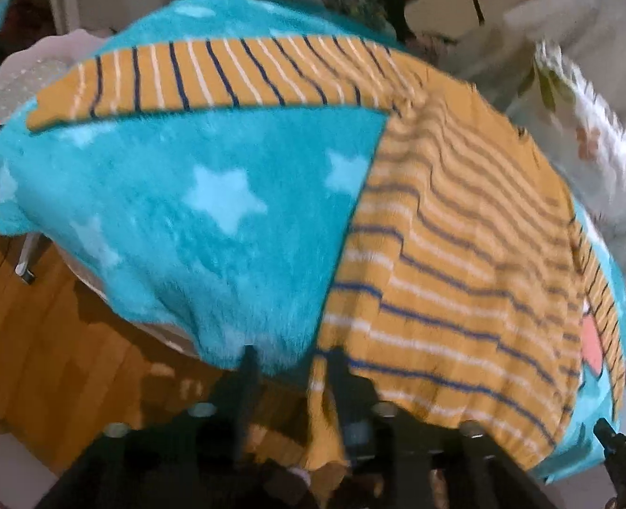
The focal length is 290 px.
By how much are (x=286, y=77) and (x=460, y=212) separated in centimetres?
21.3

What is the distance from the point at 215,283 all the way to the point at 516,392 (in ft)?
0.848

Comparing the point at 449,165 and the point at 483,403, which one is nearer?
the point at 483,403

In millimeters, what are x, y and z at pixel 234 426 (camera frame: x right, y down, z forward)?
(-21, 46, 67)

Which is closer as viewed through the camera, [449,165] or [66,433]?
[449,165]

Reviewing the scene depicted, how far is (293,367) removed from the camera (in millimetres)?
188

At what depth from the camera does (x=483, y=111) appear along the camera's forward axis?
1.244 ft

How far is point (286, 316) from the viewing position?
0.179 meters

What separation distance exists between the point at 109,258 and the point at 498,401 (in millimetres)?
318

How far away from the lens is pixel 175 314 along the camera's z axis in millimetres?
189

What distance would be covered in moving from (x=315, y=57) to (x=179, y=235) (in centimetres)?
26.5

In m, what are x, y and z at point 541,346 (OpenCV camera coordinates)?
(0.226, 0.084, 0.211)

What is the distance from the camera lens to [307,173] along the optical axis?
0.712 feet

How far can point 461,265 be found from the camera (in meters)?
0.219

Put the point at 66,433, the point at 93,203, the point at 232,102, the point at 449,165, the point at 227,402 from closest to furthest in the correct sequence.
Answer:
the point at 227,402, the point at 93,203, the point at 232,102, the point at 449,165, the point at 66,433

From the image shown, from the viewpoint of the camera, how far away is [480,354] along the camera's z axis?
0.630ft

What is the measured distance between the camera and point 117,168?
174 mm

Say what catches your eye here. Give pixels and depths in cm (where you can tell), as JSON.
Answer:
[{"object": "teal star-print blanket", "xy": [185, 226], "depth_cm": 17.7}, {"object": "striped orange sweater", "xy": [464, 268], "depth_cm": 21.9}, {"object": "wooden floor", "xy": [14, 339]}]
